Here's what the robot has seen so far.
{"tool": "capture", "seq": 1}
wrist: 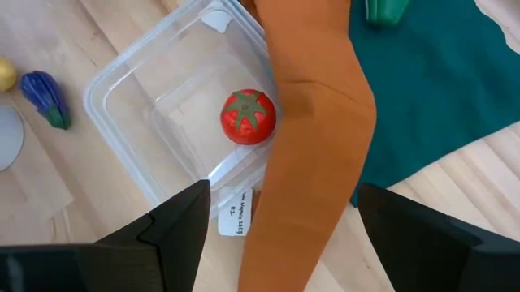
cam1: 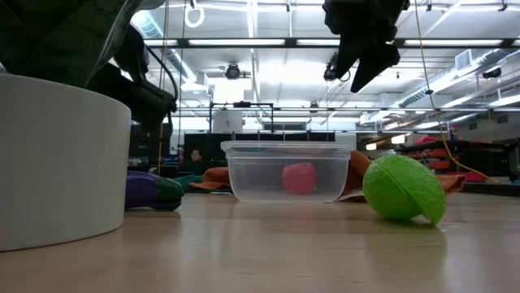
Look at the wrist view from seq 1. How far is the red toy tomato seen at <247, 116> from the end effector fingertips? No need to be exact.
14 centimeters.

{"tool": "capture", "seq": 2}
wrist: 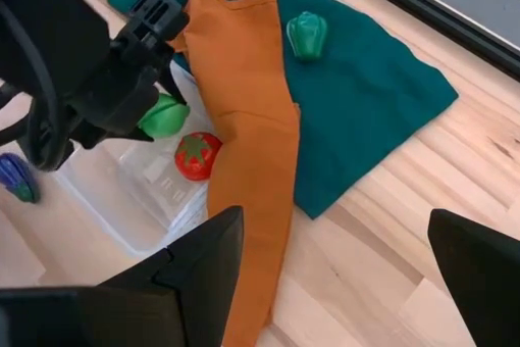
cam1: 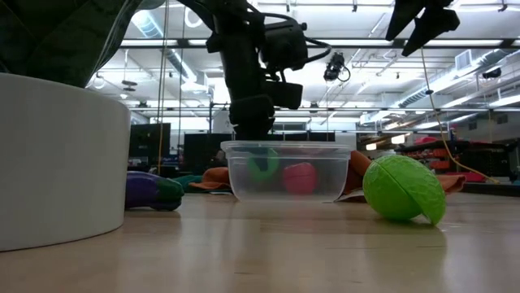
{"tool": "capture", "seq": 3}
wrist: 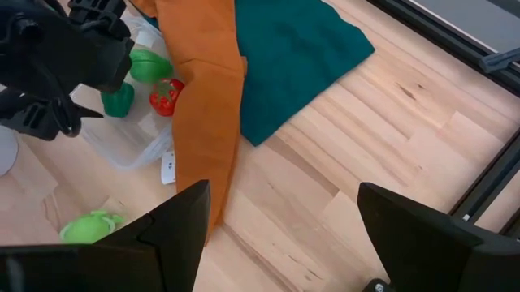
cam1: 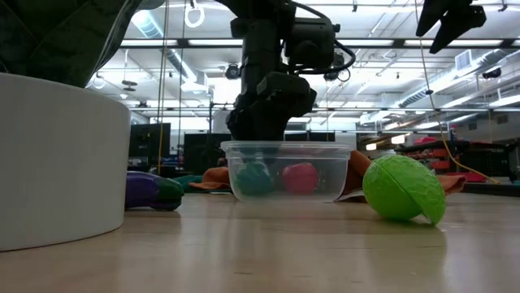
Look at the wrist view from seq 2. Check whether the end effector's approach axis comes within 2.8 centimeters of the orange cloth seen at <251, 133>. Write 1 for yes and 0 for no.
0

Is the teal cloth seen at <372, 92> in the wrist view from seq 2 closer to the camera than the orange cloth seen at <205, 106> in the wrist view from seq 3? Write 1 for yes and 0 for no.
0

